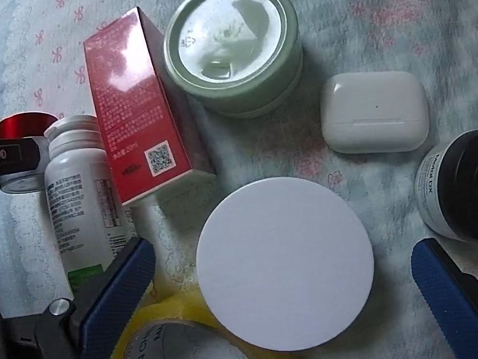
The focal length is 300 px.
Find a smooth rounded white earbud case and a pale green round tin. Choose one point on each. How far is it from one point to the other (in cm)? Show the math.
Smooth rounded white earbud case: at (372, 111), depth: about 14.8 cm
Pale green round tin: at (234, 47), depth: about 13.5 cm
Offset across the image: about 7.4 cm
Depth offset = 14.8 - 13.5 = 1.3 cm
Total distance = sqrt(offset across the image^2 + depth offset^2) = sqrt(7.4^2 + 1.3^2) = 7.5 cm
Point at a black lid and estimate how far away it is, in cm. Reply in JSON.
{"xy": [476, 185], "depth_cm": 11.2}
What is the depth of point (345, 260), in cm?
10.7
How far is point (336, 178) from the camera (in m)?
0.160
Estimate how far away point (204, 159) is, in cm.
15.5
